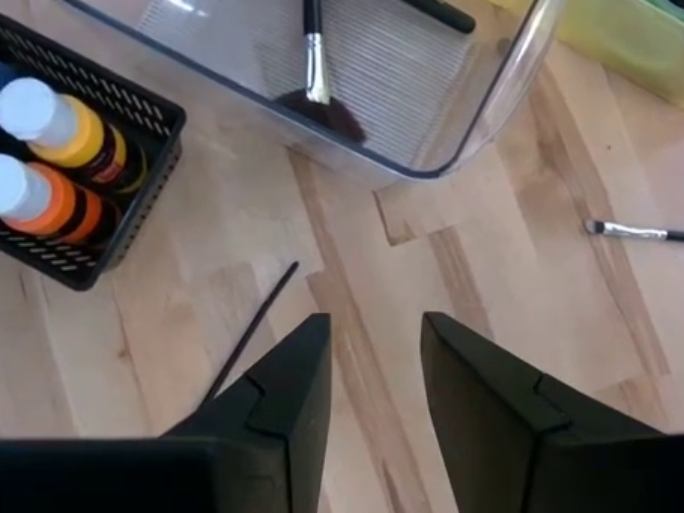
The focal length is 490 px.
What is the distance between the camera and pixel (3, 75)? (Unit: centimetres) Format: JSON
=> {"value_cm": 25.1}
depth from camera for the thin dark brush at pixel (259, 316)
(Unit: centimetres) Format: JSON
=> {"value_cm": 30.8}
Give me the depth of pixel (617, 267). (Unit: centimetres) Format: JSON
=> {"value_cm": 31.7}
Depth to pixel (149, 179), please. (Unit: centimetres) Format: JSON
=> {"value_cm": 26.5}
How far into the scene is pixel (265, 92), counting from the camera? (Unit: centimetres) Format: JSON
=> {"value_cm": 32.2}
Tell me if pixel (66, 270) is farther away than pixel (345, 241). Format: JSON
=> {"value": false}
Quick one: depth of pixel (335, 206)? (Unit: centimetres) Format: JSON
=> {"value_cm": 31.7}
